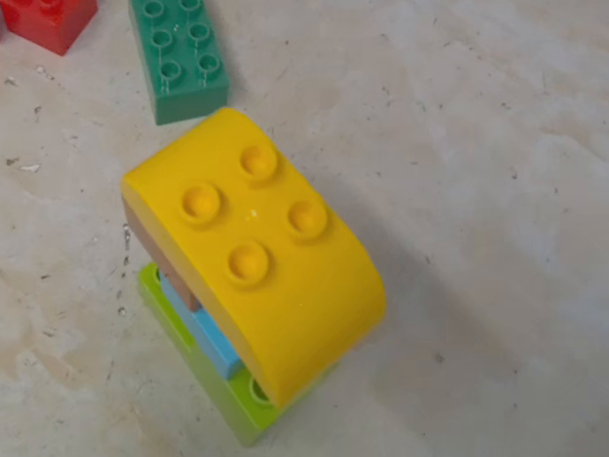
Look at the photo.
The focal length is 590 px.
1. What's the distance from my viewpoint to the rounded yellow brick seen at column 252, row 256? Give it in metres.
0.125 metres
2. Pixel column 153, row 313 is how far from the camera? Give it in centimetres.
20.6 centimetres
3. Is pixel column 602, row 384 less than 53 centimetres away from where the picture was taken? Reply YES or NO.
YES
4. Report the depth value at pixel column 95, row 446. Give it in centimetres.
19.0 centimetres
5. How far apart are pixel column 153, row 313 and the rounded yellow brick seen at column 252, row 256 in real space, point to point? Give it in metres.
0.094 metres
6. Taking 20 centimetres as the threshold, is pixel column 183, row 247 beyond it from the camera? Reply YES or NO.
NO
